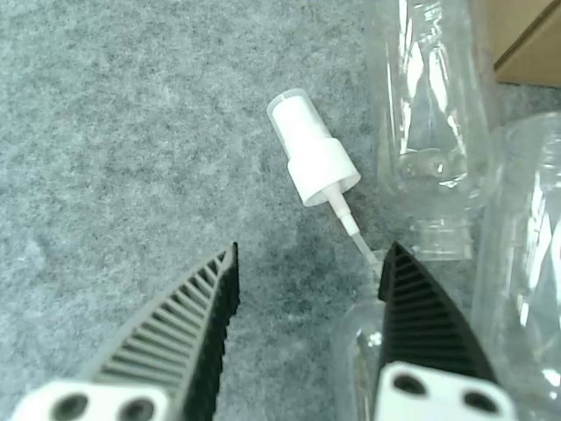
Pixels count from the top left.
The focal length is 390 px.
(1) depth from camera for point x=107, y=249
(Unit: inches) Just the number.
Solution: 6.0
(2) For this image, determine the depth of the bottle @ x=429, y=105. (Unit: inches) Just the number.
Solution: 5.7
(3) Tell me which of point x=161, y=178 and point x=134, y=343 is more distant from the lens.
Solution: point x=161, y=178
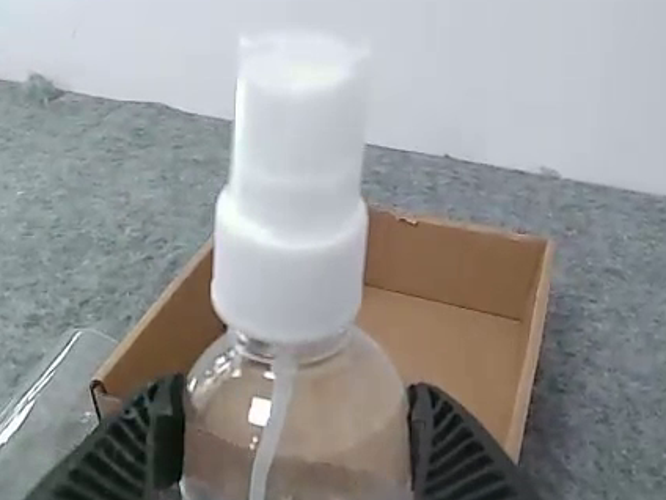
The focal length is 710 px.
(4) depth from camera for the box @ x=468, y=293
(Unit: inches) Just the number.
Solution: 14.6
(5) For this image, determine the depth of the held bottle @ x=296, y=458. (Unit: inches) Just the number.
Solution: 4.2
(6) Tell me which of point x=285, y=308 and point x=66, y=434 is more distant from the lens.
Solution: point x=66, y=434
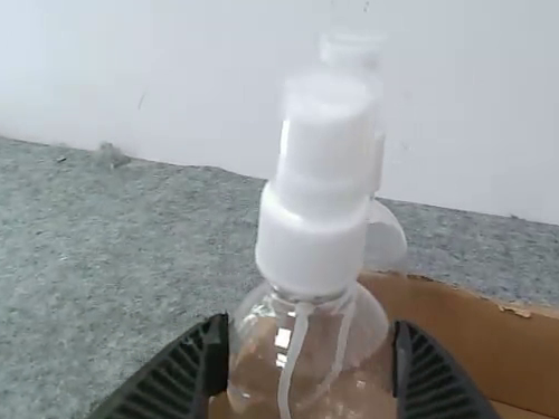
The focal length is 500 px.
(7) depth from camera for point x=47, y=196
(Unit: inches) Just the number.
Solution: 16.2
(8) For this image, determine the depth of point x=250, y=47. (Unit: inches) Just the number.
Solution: 14.4
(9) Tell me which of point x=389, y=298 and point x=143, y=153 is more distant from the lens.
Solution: point x=143, y=153
